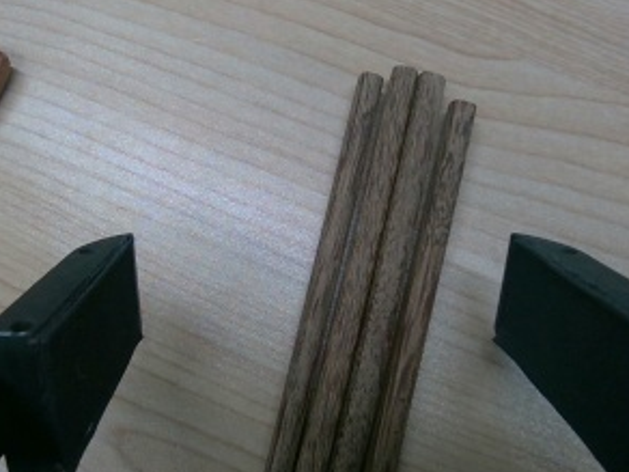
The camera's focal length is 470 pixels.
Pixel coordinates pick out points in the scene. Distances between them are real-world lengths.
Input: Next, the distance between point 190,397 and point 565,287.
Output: about 80 mm
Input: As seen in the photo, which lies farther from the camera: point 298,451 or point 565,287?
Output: point 298,451
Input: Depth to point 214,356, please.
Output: about 110 mm
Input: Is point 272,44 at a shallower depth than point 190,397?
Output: nope
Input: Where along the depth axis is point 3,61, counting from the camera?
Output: about 124 mm
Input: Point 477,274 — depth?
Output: about 116 mm
